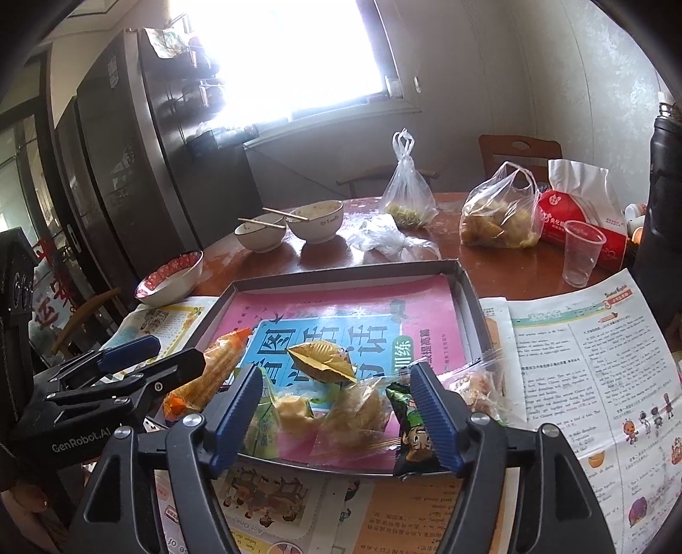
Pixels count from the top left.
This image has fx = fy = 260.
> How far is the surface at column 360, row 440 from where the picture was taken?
around 0.147 meters
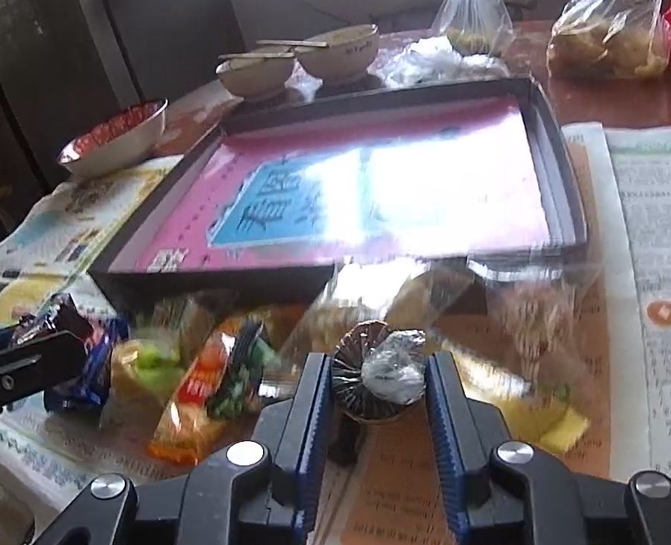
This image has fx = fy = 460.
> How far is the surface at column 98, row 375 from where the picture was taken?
around 0.225 meters
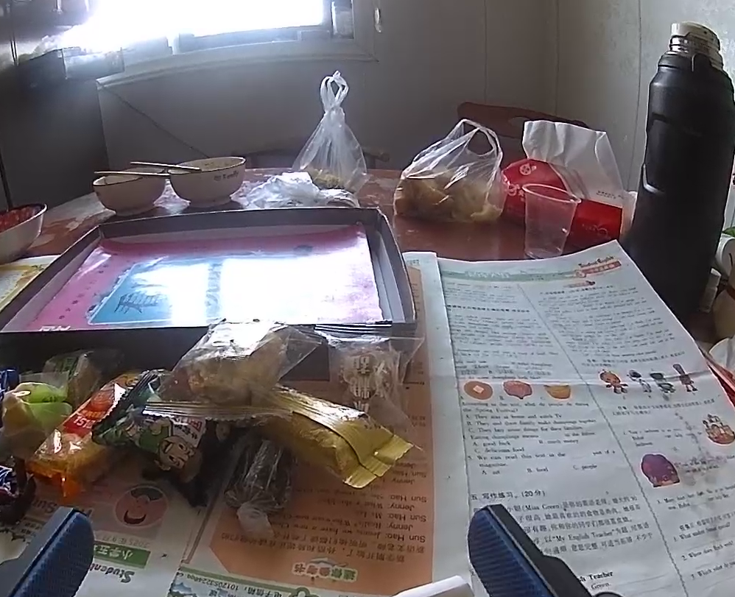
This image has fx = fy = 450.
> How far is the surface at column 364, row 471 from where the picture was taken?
around 0.174 meters
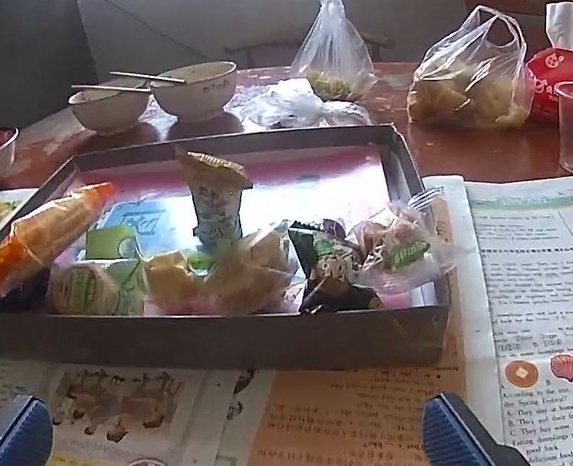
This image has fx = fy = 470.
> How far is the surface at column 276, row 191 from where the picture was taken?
around 0.370 meters
